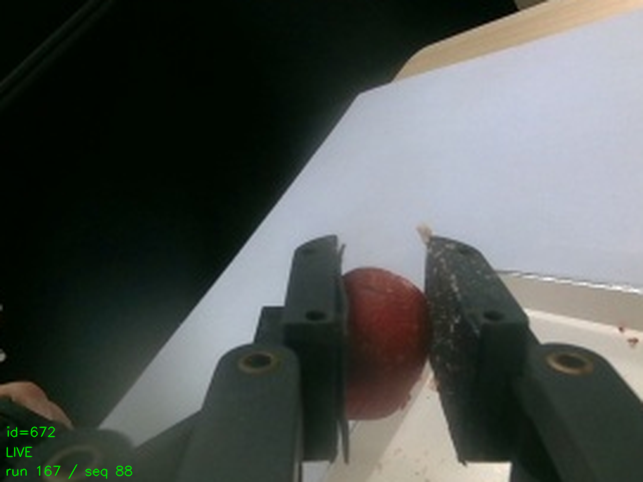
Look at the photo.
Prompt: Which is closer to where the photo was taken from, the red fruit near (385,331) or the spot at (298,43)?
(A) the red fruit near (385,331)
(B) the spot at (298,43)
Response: A

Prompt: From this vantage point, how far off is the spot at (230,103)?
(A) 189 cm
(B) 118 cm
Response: B

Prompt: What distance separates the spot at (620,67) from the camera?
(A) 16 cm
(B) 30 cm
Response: B

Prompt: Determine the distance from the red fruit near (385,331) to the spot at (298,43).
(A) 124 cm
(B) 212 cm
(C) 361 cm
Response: A

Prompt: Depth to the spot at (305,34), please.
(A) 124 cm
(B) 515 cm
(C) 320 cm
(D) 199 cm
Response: A

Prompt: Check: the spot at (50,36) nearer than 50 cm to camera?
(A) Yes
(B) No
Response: B

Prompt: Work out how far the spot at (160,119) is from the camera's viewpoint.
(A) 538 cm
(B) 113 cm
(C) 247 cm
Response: B

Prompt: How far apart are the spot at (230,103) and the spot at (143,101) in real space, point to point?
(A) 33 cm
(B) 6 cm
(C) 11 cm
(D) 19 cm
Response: D

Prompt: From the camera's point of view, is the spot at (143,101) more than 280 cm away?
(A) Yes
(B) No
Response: B

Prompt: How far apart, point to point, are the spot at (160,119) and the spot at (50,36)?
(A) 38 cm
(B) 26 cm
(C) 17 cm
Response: B

